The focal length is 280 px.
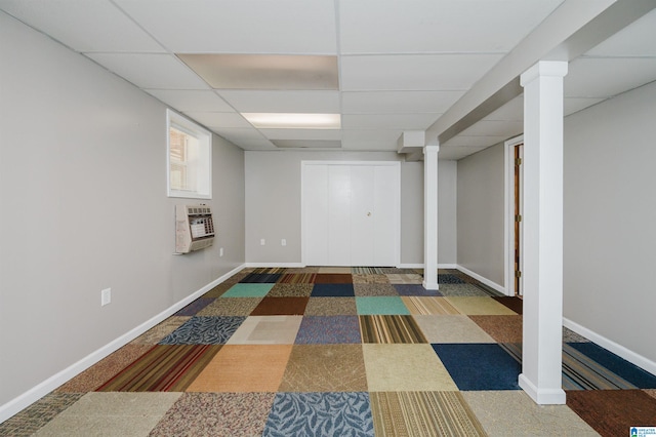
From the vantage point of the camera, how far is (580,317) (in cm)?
276

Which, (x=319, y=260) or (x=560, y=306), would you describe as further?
(x=319, y=260)

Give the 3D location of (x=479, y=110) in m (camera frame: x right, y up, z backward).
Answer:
(1.39, 0.99, -2.60)

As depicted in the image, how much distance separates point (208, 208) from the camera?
3.88m

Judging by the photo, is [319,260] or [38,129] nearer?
[38,129]

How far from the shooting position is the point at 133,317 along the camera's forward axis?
262 cm

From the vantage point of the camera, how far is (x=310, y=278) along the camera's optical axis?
4.81 m

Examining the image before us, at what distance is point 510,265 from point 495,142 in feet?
5.87

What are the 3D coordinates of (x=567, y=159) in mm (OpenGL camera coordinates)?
(2472, 609, -2928)

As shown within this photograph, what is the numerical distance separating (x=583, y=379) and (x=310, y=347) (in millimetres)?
2009

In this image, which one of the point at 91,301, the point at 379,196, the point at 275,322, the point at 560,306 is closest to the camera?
the point at 560,306

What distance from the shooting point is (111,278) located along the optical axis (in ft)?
7.79

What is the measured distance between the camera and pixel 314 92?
2.77 metres

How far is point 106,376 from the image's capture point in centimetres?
203

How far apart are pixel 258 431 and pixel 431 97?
3.05 meters

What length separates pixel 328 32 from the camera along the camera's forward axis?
5.99 ft

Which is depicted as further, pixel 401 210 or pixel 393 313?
pixel 401 210

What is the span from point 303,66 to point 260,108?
1081 mm

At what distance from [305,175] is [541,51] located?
169 inches

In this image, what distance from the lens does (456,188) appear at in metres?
5.63

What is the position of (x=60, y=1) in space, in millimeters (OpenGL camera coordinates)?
(-1478, 1200, -1569)

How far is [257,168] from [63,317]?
4.03 m

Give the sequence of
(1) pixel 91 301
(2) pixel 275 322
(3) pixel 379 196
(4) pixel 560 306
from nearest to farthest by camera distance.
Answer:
(4) pixel 560 306
(1) pixel 91 301
(2) pixel 275 322
(3) pixel 379 196
